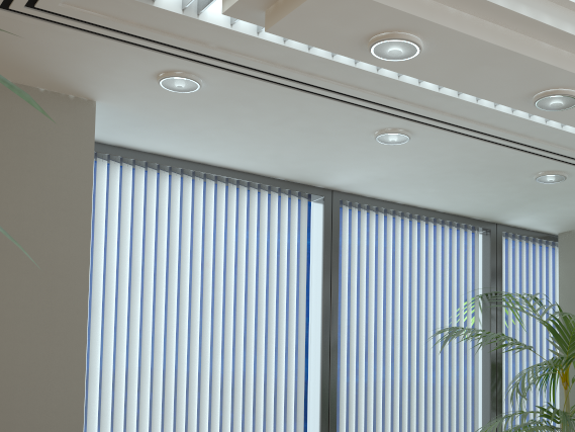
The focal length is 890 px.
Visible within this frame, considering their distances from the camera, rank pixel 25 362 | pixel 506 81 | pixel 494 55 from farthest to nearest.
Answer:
pixel 25 362, pixel 506 81, pixel 494 55

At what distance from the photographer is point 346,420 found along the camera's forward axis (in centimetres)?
637

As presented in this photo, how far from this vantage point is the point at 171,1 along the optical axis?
3.98 m

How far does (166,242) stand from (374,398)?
1.95m

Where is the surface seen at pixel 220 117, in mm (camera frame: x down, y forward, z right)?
(-535, 5198, -366)

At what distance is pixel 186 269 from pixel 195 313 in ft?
0.95

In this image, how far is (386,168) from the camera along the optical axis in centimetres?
598

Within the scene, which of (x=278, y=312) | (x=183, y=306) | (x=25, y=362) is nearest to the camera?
(x=25, y=362)

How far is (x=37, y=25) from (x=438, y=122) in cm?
214

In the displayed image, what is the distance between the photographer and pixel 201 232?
6062 millimetres

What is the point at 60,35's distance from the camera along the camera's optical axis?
4.28 m

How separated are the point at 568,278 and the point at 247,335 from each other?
2991 mm

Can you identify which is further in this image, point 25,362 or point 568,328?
point 568,328

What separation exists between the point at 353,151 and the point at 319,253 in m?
1.02

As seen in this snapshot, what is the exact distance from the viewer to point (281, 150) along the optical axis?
5705 mm

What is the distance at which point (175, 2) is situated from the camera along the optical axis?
3984mm

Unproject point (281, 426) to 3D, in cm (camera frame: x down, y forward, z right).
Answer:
(144, 605, -5)

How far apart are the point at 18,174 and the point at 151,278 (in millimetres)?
1311

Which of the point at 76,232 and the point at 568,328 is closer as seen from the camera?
the point at 76,232

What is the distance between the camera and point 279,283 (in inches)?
246

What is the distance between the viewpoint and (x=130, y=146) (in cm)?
575

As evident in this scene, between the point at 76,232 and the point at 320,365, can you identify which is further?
the point at 320,365

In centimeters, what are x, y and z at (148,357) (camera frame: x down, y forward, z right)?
(89, 568, -88)
